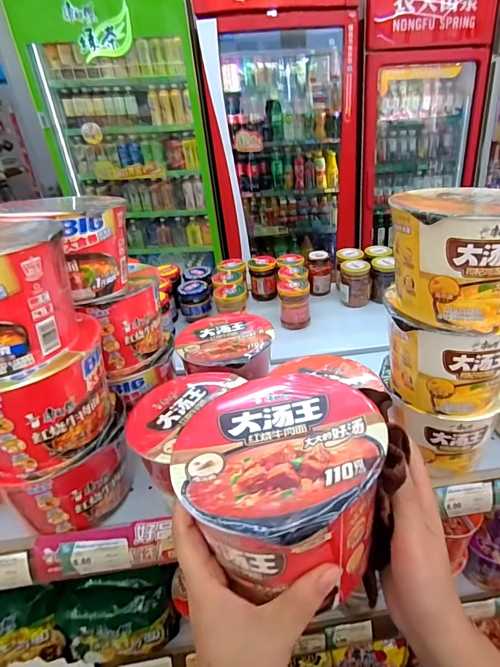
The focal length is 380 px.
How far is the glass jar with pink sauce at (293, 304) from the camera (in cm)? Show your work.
Endpoints: (293, 279), (296, 330)
Real size ≈ 10.7 cm
Size in pixels = √((296 - 293)² + (330 - 279)²) = 51 px
Depth = focal length × real size / size in pixels = 380 × 10.7 / 51 = 79.7 cm
